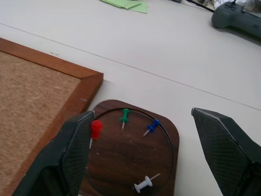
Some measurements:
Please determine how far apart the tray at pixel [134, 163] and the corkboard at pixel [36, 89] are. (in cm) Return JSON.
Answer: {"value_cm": 11.8}
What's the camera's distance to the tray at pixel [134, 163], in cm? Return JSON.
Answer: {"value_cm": 13.6}
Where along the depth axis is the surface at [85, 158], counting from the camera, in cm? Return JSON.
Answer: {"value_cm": 8.2}
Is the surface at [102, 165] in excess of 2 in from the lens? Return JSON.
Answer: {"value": true}
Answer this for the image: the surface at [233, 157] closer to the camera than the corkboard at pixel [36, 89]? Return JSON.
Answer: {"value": true}
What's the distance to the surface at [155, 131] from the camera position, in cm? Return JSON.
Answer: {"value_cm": 15.7}
